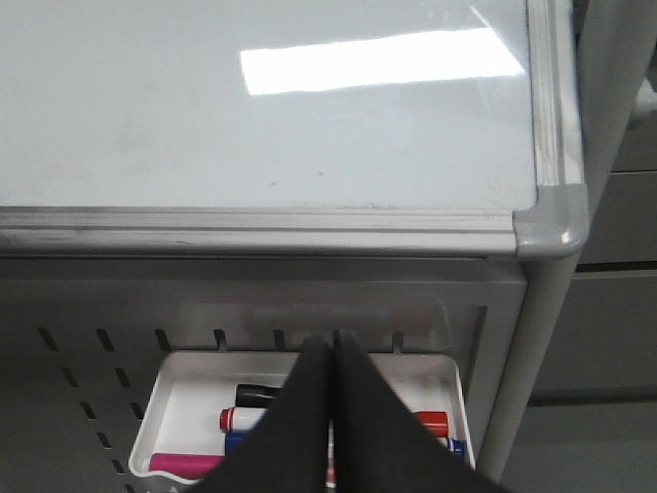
Depth-wise, of point x=510, y=379 and point x=94, y=144, the nearer is point x=94, y=144.
Point x=84, y=153 is at a depth of 9.3 inches.
The distance from the camera to point x=567, y=150 is 8.6 inches.
Point x=395, y=165 sits 8.9 inches from the camera.
The distance from the camera to point x=70, y=215 comes out to 8.9 inches.
